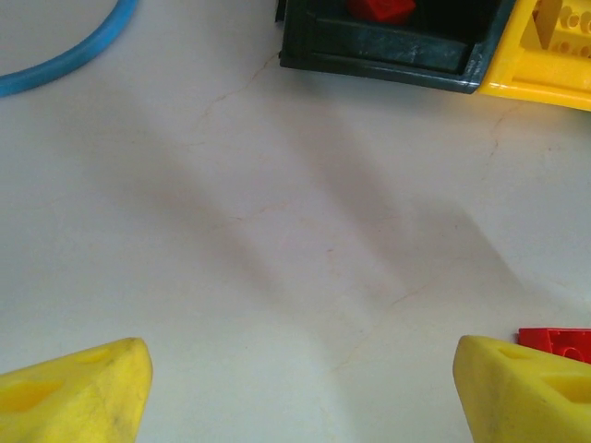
### How far from the camera would you say the spot at (230,319) is, in centimetres? Use a full sentence.
The spot at (230,319) appears at a camera distance of 17.7 centimetres.

### Estimate the distance between the camera and the spot at (352,333). Use centimetres. Use a full sentence.
From the viewpoint of this photo, the spot at (352,333) is 18.8 centimetres away.

### Of the two, the spot at (575,110) and the spot at (92,249), which one is farther back? Use a full sentence.
Measured from the camera, the farther of the spot at (575,110) and the spot at (92,249) is the spot at (575,110).

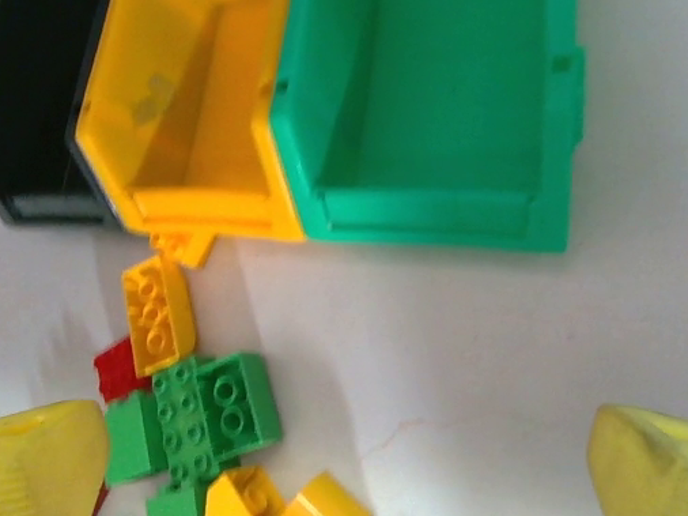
### How far from the camera would you say the spot at (503,346) is, in centimetres? Use a full sentence.
The spot at (503,346) appears at a camera distance of 24.7 centimetres.

### Estimate the distance between the camera and the spot at (394,268). Use centimetres. Use a full sentence.
From the viewpoint of this photo, the spot at (394,268) is 27.7 centimetres away.

### Of the two, the spot at (646,23) and the spot at (685,451), which one is farther back? Use a full sentence.
Measured from the camera, the farther of the spot at (646,23) and the spot at (685,451) is the spot at (646,23).

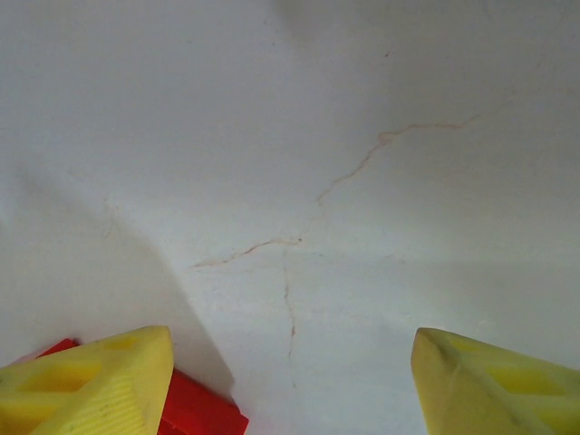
### How far from the camera would you say the spot at (479,370) is, in centimetres? Use a full sentence.
The spot at (479,370) appears at a camera distance of 6.9 centimetres.

### Estimate the distance between the camera and the spot at (153,205). Use centimetres. Use a full sentence.
From the viewpoint of this photo, the spot at (153,205) is 13.5 centimetres away.

### Of the two, the spot at (185,366) and the spot at (49,366), which one is farther back? Use a full sentence.
Measured from the camera, the farther of the spot at (185,366) and the spot at (49,366) is the spot at (185,366).

